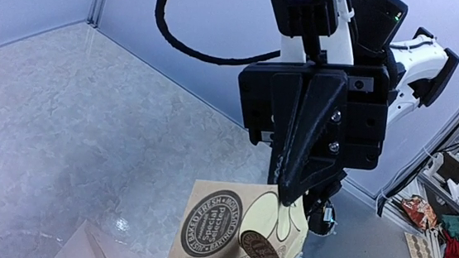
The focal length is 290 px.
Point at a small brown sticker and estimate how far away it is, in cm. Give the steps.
Location: (212, 222)
Opposite edges: (193, 208), (231, 239)
Size in the image = √((231 − 193)² + (239 − 208)²) = 49 px
True size ≈ 1.8 cm
Distance = focal length × true size / size in the image = 290 × 1.8 / 49 = 10.7 cm
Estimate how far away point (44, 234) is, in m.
0.316
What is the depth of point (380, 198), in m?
0.748
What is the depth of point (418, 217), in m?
0.736
